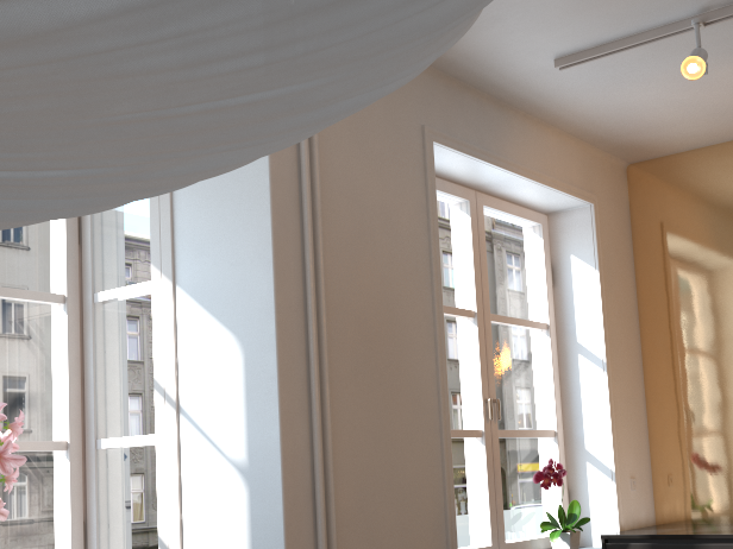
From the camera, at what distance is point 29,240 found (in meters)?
52.0

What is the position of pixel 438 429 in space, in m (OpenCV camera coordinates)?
(0.27, 0.58, 3.89)

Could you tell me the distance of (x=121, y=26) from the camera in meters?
0.57

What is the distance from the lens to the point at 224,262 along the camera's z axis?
11.2ft

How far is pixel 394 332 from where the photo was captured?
3759 mm

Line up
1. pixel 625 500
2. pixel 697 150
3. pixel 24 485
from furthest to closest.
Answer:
pixel 24 485 → pixel 697 150 → pixel 625 500

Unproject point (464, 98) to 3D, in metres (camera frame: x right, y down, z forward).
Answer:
(0.40, -0.73, 4.41)

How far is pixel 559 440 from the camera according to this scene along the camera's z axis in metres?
5.14

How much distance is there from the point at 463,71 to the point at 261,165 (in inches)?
48.6

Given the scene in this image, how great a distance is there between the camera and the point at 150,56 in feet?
2.03

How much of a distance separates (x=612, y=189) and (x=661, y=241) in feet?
1.23

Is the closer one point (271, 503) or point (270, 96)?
point (270, 96)

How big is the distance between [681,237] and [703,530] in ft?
5.05

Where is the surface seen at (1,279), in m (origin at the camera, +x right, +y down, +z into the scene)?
(-17.80, 0.27, 51.11)

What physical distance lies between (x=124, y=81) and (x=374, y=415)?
3.01 m

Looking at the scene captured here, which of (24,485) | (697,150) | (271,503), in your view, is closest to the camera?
(271,503)

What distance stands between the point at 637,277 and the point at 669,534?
1493 millimetres

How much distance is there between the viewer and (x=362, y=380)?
11.7ft

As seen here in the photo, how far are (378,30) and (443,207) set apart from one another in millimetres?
52979

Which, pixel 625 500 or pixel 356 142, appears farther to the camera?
pixel 625 500

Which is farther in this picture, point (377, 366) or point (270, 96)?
point (377, 366)

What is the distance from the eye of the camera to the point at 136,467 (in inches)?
2152

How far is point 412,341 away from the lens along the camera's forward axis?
384 cm
